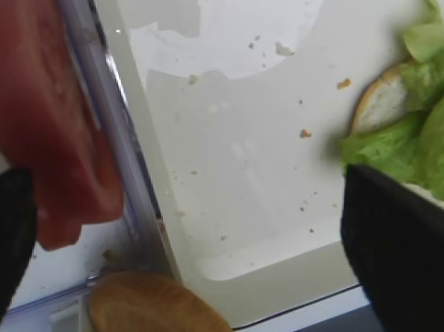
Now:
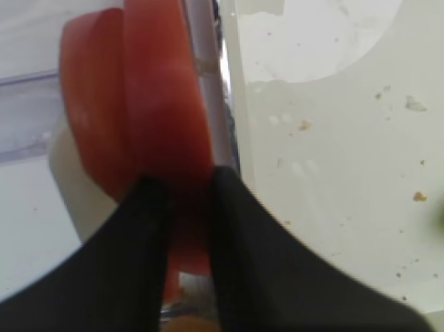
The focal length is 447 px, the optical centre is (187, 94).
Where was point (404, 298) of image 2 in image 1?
[311, 231]
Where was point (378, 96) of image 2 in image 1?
[251, 46]
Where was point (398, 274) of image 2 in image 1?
[302, 209]
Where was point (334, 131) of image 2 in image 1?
[219, 82]
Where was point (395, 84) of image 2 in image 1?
[264, 33]
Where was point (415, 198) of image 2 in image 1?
[301, 136]
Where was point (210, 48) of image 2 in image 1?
[93, 17]
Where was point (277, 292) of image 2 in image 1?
on the gripper
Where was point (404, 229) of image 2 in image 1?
[297, 165]
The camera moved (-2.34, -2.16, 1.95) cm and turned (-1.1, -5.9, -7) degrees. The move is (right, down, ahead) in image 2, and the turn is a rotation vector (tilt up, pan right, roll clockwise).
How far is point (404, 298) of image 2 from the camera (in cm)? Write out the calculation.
Match in image 1: (311, 231)
Lens distortion: small
Corrected for the turn = (311, 231) rotated by (1.1, 5.9, 7) degrees = (343, 243)
Parallax in x = 343 − 404 = -61 px
Pixels from centre = 343 − 187 = 156 px
Depth = (focal length × move right − pixels from centre × move ahead) / parallax = (447 × (-2.34) − 156 × 1.95) / (-61) = (-1045.98 − 304.2) / (-61) = -1350.18 / (-61) = 22.1 cm
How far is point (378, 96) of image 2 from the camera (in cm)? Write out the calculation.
Match in image 1: (251, 46)
Lens distortion: small
Corrected for the turn = (251, 46) rotated by (1.1, 5.9, 7) degrees = (305, 47)
Parallax in x = 305 − 378 = -73 px
Pixels from centre = 305 − 187 = 118 px
Depth = (focal length × move right − pixels from centre × move ahead) / parallax = (447 × (-2.34) − 118 × 1.95) / (-73) = (-1045.98 − 230.1) / (-73) = -1276.08 / (-73) = 17.5 cm
